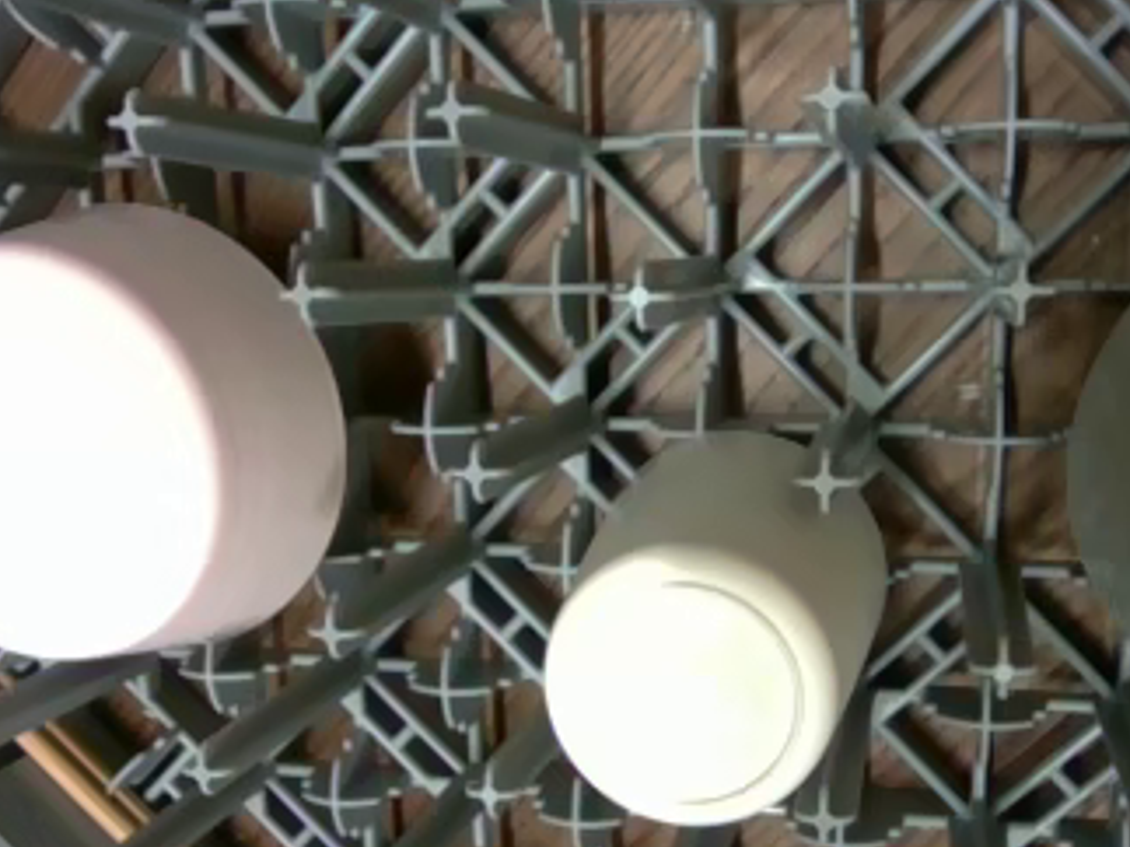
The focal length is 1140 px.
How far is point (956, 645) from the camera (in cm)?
31.0
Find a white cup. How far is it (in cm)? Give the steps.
Location: (92, 386)
Endpoints: (32, 225), (157, 648)
Span in the image = sqrt((157 - 32)**2 + (648 - 225)**2) = 441 px
Real span ~ 10.0 cm
Distance = focal length * real span / span in the image = 1140 * 10.0 / 441 = 25.9 cm
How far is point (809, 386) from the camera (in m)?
0.301
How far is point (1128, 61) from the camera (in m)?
0.274
